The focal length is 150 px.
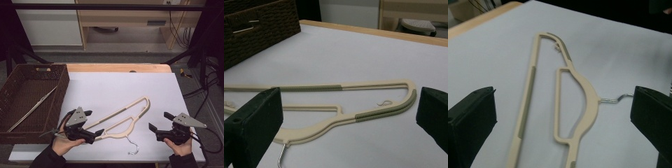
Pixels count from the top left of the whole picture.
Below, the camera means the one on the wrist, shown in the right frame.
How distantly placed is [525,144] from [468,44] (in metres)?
0.295

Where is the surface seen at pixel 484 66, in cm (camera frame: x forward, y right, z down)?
(30.4, -15.9, -3.7)

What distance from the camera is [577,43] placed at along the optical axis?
377 mm

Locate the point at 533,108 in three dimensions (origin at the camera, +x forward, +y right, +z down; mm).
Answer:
(241, -44, 40)

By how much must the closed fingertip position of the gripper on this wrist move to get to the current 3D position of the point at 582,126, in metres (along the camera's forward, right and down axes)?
(0.110, 0.032, 0.055)

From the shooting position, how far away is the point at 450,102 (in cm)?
23.8

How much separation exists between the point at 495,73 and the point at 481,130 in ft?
0.790

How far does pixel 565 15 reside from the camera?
0.490 m

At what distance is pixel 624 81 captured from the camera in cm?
29.6

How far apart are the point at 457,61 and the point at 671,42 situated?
1.661 feet

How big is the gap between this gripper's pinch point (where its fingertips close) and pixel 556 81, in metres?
0.170

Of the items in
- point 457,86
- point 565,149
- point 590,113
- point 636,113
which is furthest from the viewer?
point 457,86

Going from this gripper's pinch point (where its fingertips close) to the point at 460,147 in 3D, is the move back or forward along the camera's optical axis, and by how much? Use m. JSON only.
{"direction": "back", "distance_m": 0.056}

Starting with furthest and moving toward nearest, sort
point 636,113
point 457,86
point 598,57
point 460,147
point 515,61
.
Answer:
point 598,57, point 515,61, point 457,86, point 636,113, point 460,147

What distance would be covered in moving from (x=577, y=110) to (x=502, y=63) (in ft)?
0.610

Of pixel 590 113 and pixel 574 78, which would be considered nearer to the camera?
pixel 590 113

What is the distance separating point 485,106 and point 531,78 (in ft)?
0.688

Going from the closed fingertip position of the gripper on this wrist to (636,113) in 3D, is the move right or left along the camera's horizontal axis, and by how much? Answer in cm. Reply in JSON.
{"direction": "right", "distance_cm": 4.4}

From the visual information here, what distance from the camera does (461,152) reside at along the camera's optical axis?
5.8 cm

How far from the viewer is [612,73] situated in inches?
12.22

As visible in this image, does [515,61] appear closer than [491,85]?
No

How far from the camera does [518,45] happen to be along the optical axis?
362 millimetres

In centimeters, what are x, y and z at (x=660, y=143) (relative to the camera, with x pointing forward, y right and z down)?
(7.6, 4.8, 2.9)

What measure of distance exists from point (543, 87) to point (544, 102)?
34 millimetres

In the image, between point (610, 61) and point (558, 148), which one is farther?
point (610, 61)

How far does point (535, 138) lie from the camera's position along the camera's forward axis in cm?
20.8

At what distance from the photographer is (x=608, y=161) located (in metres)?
0.197
